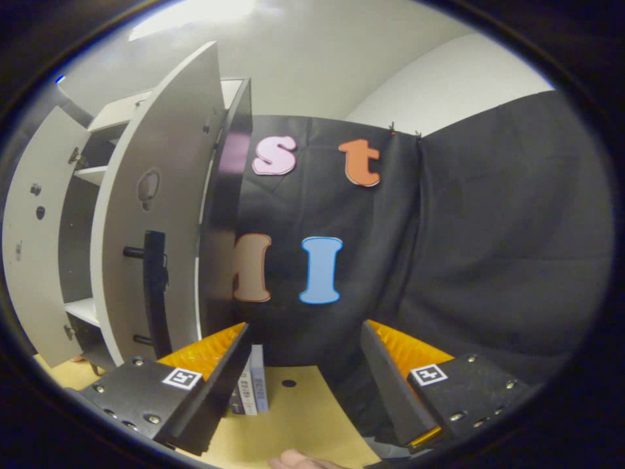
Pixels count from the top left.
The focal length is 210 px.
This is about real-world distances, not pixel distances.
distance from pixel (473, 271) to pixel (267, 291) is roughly 81.2 cm
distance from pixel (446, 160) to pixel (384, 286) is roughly 71.9 cm
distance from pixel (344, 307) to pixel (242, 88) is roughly 96.0 cm
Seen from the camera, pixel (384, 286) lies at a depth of 86.0 cm.
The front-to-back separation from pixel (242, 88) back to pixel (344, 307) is 45.1 cm.
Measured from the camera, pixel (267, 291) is 81.5 cm away.
